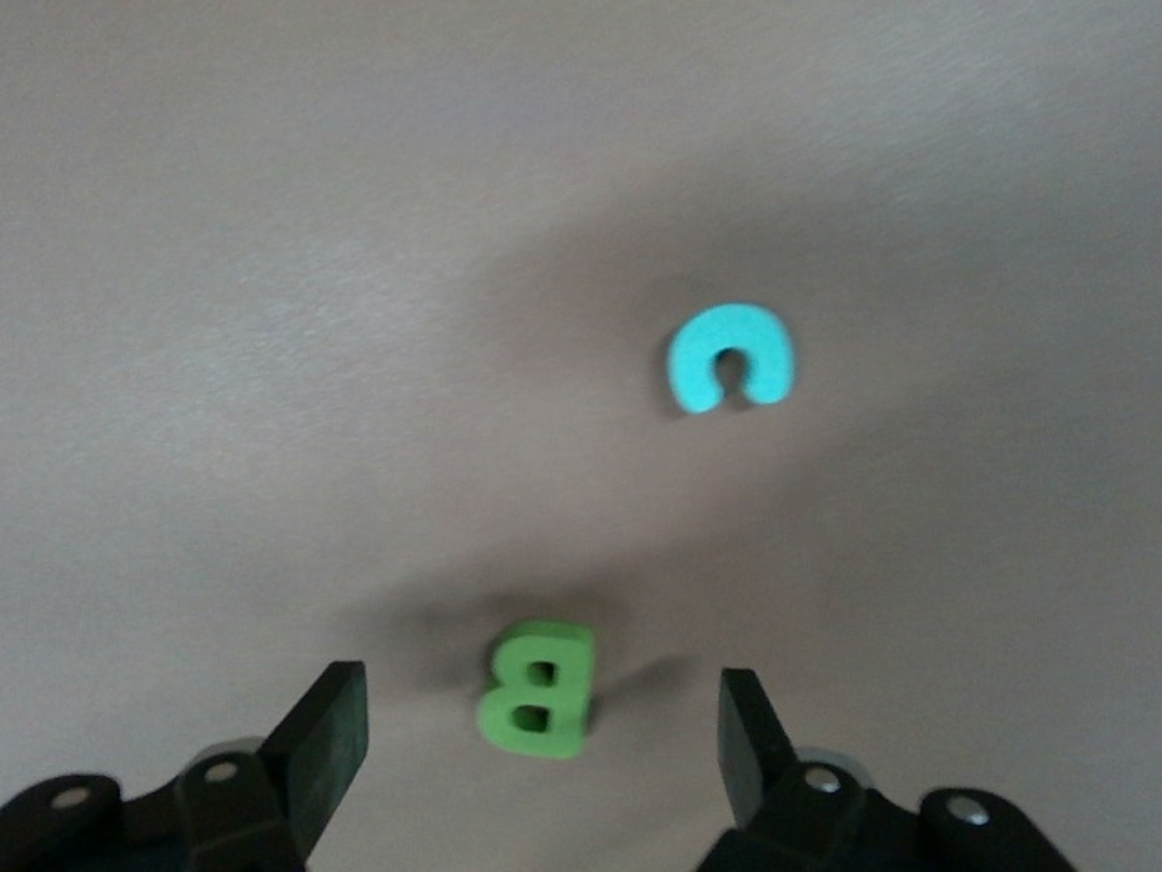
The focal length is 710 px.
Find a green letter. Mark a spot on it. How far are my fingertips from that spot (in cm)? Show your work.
Where the fingertips would meet: at (542, 710), depth ≈ 16.4 cm
Green letter: at (534, 709), depth ≈ 17.5 cm
Forward = object depth − fingertip depth = 17.5 − 16.4 = 1.1 cm
Right of the fingertips ≈ -0.3 cm
Down from the fingertips ≈ 0.4 cm
Straight-line distance = √(forward² + right² + down²) = √(1.1² + (-0.3)² + 0.4²) = 1.2 cm
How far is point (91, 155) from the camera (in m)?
0.150
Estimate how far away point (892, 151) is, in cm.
14.8
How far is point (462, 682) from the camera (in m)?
0.174
